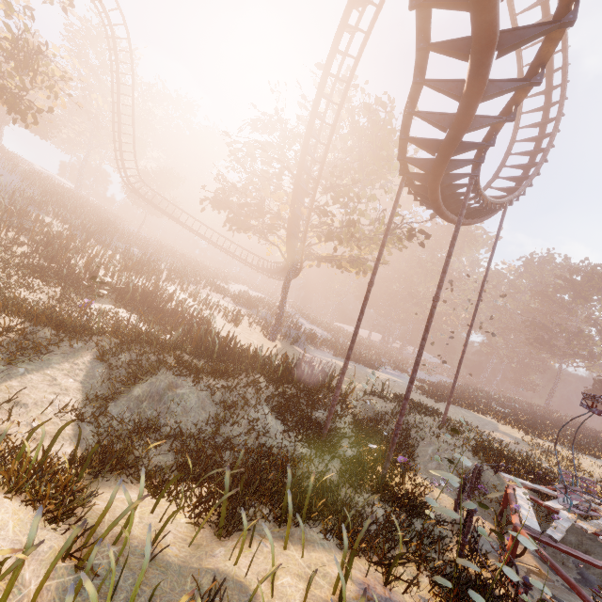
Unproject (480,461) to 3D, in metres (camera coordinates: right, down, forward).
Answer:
(7.05, 6.31, 11.84)

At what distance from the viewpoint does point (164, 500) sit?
227 inches

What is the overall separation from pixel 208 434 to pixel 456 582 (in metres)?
6.21

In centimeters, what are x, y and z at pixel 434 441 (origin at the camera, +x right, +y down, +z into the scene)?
(570, 602, 1289)

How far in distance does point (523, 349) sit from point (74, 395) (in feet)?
300

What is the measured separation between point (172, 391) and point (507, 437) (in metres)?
21.0

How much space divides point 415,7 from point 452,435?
14776 mm

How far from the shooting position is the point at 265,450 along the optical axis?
8.51m

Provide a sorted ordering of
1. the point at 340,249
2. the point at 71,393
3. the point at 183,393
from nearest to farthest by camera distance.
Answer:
the point at 71,393 < the point at 183,393 < the point at 340,249

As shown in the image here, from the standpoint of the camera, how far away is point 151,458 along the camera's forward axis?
6344 millimetres

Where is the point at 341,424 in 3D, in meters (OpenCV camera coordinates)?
(1.56, 4.72, 11.48)

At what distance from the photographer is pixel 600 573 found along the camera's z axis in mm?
7883

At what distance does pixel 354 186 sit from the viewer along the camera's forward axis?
23438 millimetres

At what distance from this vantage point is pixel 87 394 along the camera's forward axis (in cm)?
755

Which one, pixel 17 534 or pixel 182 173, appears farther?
pixel 182 173

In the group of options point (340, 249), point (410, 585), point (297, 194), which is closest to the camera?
point (410, 585)

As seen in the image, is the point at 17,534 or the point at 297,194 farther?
the point at 297,194

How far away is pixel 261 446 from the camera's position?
27.4 ft

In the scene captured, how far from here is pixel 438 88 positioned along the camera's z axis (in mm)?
5980

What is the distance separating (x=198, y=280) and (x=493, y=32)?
1094 inches

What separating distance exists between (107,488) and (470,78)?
9.68m

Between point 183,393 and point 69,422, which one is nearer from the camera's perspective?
point 69,422

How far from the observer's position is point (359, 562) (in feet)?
17.9
